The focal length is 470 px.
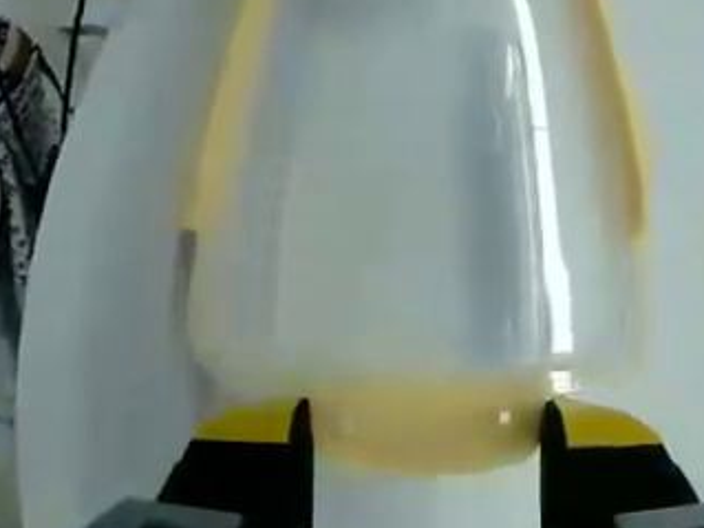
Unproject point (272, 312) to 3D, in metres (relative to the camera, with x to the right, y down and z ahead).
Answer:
(-0.034, 0.021, 0.195)

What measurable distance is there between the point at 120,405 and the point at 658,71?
1.168 feet

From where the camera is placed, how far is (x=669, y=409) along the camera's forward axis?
0.18 m

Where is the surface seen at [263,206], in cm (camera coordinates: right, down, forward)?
(-4.0, -2.5, 20.8)

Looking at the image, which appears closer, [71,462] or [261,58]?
[71,462]

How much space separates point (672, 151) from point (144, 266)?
28.9 centimetres

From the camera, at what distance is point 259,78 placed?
0.23 m

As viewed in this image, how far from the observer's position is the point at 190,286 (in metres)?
0.21

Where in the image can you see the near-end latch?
(424, 431)

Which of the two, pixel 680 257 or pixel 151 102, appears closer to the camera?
pixel 680 257

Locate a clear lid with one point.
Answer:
(413, 173)

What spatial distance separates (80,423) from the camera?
19.9cm

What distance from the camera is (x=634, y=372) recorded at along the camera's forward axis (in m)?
0.18

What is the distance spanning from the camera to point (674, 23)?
0.768ft

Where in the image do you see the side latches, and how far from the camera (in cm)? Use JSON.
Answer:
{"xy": [221, 109], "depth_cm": 23.1}

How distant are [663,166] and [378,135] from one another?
0.16 metres

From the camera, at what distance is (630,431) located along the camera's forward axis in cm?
8.1

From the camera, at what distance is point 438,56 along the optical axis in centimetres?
22.4

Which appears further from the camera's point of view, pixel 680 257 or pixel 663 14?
pixel 663 14

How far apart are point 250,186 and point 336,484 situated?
5.45 inches
